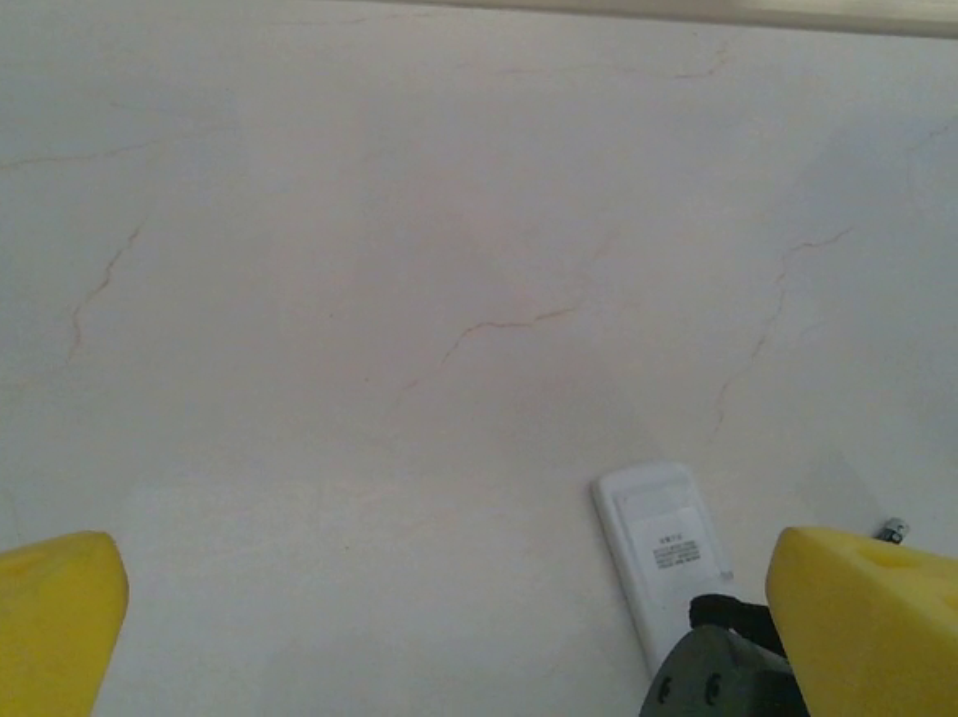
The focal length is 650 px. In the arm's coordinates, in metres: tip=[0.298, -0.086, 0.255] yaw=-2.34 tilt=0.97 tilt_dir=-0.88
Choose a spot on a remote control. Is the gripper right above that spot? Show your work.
Remote control: at (655, 545)
Going straight down, the gripper lands at: (372, 649)
Offset right in the picture: about 0.139 m
Offset up in the picture: about 0.044 m
Picture right, in the arm's axes = (cos(yaw), sin(yaw)) = (cos(-2.34), sin(-2.34)) = (-0.696, -0.718)
Picture up, in the arm's axes = (-sin(yaw), cos(yaw)) = (0.718, -0.696)
Move = offset right * picture right + offset up * picture up = 0.139 * (-0.696, -0.718) + 0.044 * (0.718, -0.696) = (-0.065, -0.130) m
Target = tip + move = (0.298, -0.086) + (-0.065, -0.130) = (0.233, -0.216) m
Length of the move = sqrt((-0.065)^2 + (-0.130)^2) = 0.145 m
Lined up (within 0.02 m)? 0.145 >= 0.02, so no
